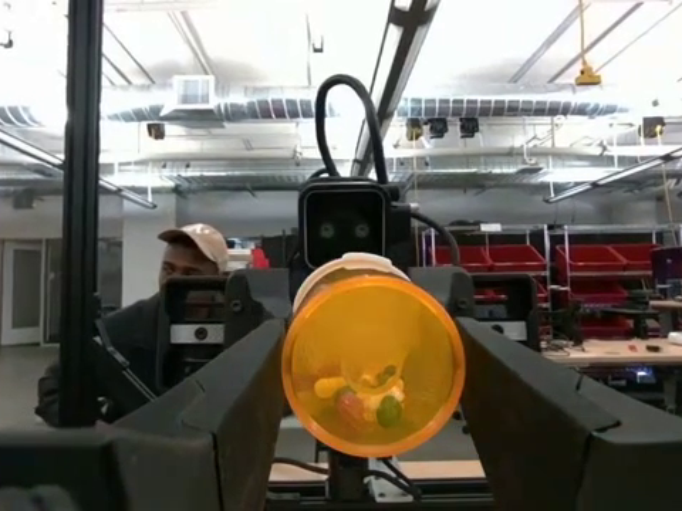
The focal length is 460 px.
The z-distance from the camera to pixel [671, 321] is 353 cm.
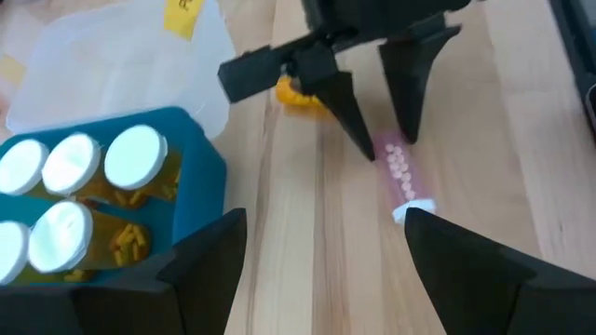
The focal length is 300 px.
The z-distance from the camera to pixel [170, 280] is 6 cm.
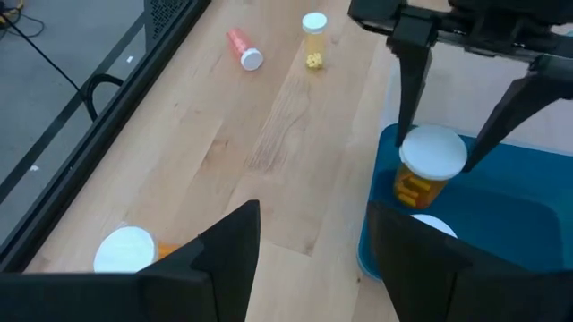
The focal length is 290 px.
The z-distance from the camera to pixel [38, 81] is 159 cm.
